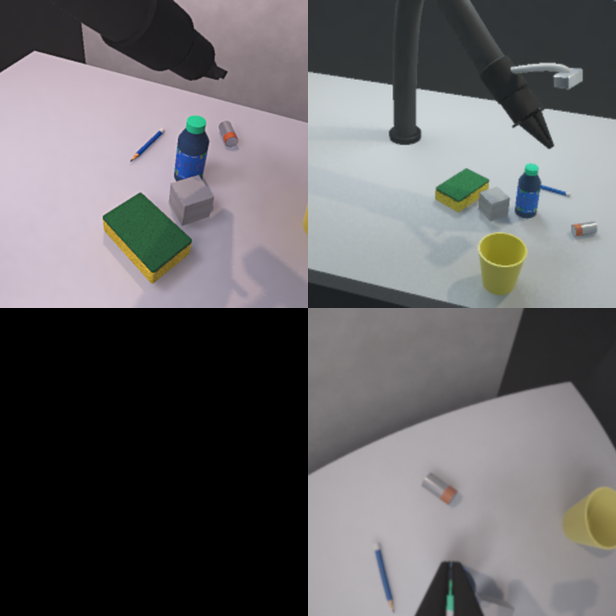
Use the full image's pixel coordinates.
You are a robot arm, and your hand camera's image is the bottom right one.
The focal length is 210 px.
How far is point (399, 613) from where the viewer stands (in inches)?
10.01

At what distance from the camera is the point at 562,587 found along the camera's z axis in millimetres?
282

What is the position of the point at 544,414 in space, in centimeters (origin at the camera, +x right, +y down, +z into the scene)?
(16.3, -9.9, 40.4)

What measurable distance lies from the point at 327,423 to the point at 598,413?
776 millimetres

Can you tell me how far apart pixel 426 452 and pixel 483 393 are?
551 mm

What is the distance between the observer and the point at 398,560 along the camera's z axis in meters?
0.29

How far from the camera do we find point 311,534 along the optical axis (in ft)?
0.95

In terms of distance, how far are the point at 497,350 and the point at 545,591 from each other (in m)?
0.66

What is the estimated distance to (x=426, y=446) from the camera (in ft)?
1.18

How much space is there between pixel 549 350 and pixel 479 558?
64.40 inches

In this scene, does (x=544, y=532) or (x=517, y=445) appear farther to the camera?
(x=517, y=445)

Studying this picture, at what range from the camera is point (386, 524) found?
307 mm

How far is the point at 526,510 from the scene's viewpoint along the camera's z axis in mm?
329

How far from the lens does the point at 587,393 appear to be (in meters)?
0.51

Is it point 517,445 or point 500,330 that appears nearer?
point 517,445

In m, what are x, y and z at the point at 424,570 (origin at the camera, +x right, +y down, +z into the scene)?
(-0.057, 0.159, 0.284)

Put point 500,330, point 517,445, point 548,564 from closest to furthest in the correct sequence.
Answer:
point 548,564 → point 517,445 → point 500,330
